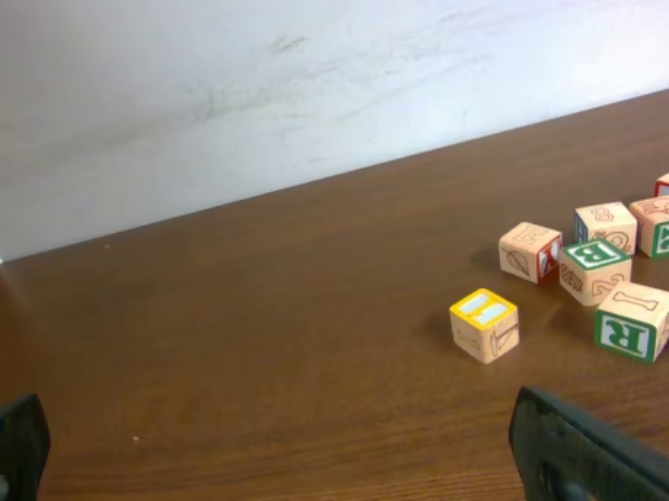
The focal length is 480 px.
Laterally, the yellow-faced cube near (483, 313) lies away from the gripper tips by 126 millimetres right.
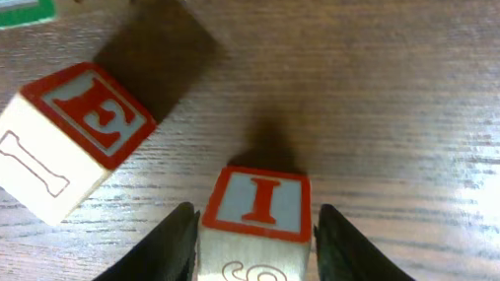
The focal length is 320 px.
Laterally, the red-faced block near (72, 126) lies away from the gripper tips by 46 millimetres left.
